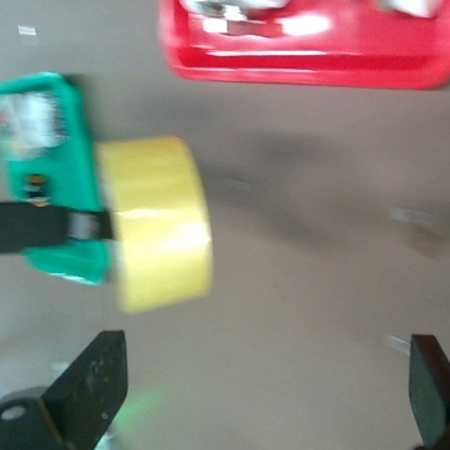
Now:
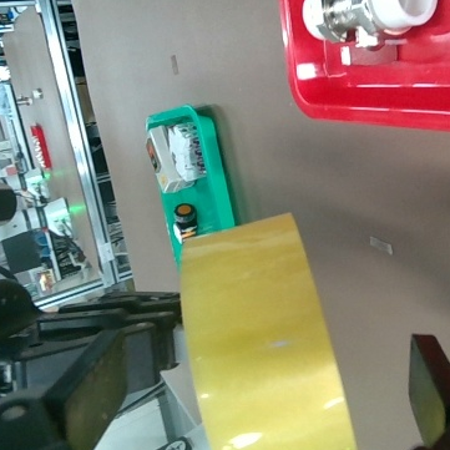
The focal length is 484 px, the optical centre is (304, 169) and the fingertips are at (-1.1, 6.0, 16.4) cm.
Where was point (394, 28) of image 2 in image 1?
[258, 8]
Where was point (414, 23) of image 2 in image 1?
[273, 6]
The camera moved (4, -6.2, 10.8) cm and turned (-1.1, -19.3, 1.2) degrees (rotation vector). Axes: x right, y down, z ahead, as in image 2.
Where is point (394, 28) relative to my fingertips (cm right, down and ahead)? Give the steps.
Same point in image 1: (258, 8)
Lens distortion: small
Without the rotation = (258, 8) rotated by (1.1, 19.3, -1.2) degrees = (420, -7)
Disparity in y = -7 - 28 = -35 px
Pixels from centre = -7 - 169 = -176 px
Depth = (focal length * move down - pixels from centre * move ahead) / disparity = (484 * (-6.2) - (-176) * 10.8) / (-35) = (-3000.8 - (-1900.8)) / (-35) = -1100 / (-35) = 31.4 cm
Right of the camera = (x - centre x) * depth / focal length = (394 - 304) * 31.4 / 484 = 5.8 cm
Down from the camera = (y - centre y) * depth / focal length = (28 - 169) * 31.4 / 484 = -9.1 cm
Offset = (right, down, depth) - fingertips = (5.8, -9.1, 31.4) - (-1.1, 6.0, 16.4) = (6.9, -15.1, 15.0) cm
Is that point where the fingertips would close? no
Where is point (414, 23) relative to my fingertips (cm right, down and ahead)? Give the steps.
Same point in image 1: (273, 6)
Lens distortion: small
Without the rotation = (273, 6) rotated by (1.1, 19.3, -1.2) degrees = (436, -11)
Disparity in y = -11 - 23 = -34 px
Pixels from centre = -11 - 169 = -180 px
Depth = (focal length * move down - pixels from centre * move ahead) / disparity = (484 * (-6.2) - (-180) * 10.8) / (-34) = (-3000.8 - (-1944)) / (-34) = -1056.8 / (-34) = 31.1 cm
Right of the camera = (x - centre x) * depth / focal length = (414 - 304) * 31.1 / 484 = 7.1 cm
Down from the camera = (y - centre y) * depth / focal length = (23 - 169) * 31.1 / 484 = -9.4 cm
Offset = (right, down, depth) - fingertips = (7.1, -9.4, 31.1) - (-1.1, 6.0, 16.4) = (8.2, -15.4, 14.7) cm
Is that point where the fingertips would close? no
